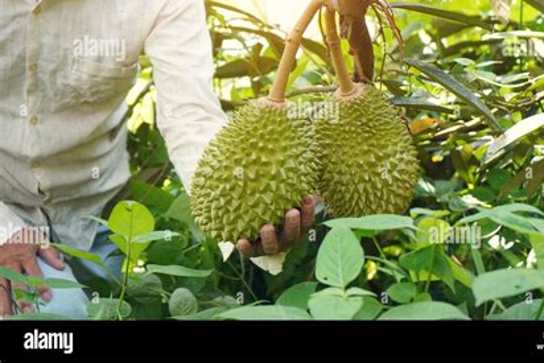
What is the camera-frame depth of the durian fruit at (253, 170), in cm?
114.6
